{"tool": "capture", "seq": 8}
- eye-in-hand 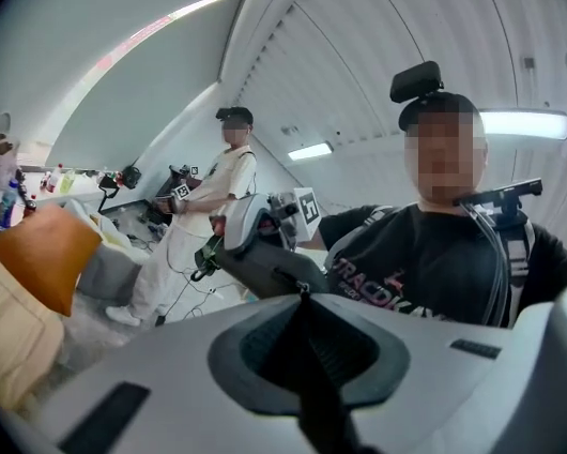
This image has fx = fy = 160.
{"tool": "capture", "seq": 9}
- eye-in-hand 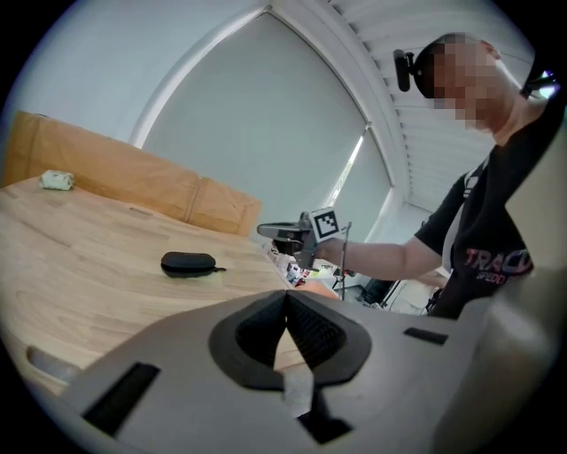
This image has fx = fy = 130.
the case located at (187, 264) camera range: 1.1 feet
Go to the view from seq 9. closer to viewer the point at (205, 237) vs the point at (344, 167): The point at (205, 237)
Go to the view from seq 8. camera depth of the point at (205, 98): 6.8 feet
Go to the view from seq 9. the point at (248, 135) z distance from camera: 2.8 feet
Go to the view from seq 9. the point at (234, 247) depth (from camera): 2.2 feet
